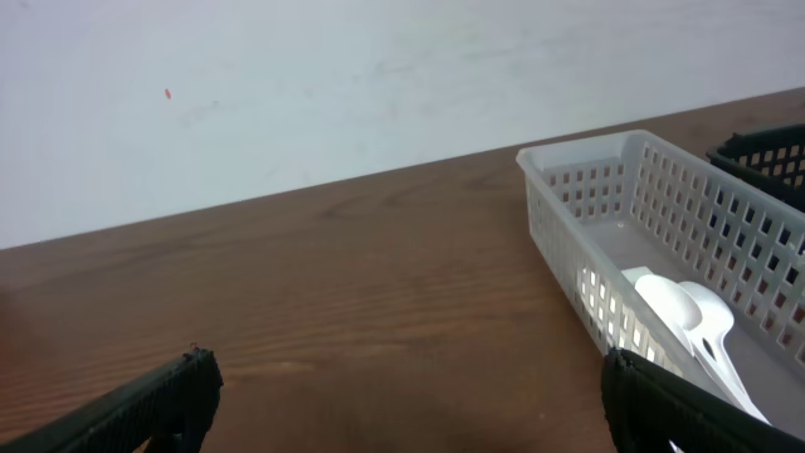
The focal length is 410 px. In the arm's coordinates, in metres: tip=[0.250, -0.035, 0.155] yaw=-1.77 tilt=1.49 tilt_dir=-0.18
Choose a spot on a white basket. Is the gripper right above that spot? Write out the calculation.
White basket: at (654, 214)
Spot straight below the gripper: below the image
Error right in the image ~ 0.214 m
Error up in the image ~ 0.266 m
Image right, in the arm's axes = (cos(yaw), sin(yaw)) = (cos(-1.77), sin(-1.77)) = (-0.198, -0.980)
Image up, in the arm's axes = (-sin(yaw), cos(yaw)) = (0.980, -0.198)
Move = error right * image right + error up * image up = 0.214 * (-0.198, -0.980) + 0.266 * (0.980, -0.198) = (0.218, -0.262) m
New position = tip + move = (0.250, -0.035) + (0.218, -0.262) = (0.468, -0.297) m
Length of the move = sqrt(0.218**2 + (-0.262)**2) = 0.341 m
Lined up (within 0.02 m)? 0.341 >= 0.02, so no
